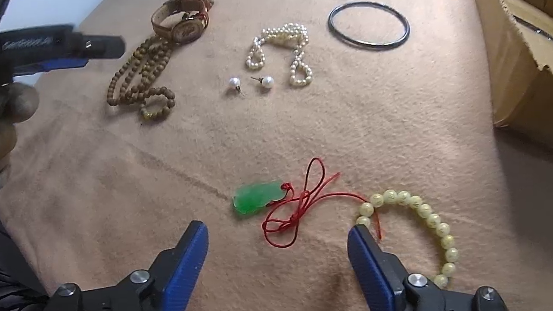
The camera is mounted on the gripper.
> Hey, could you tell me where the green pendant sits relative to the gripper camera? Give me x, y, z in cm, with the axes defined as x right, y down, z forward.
-1.0, 2.4, 15.0
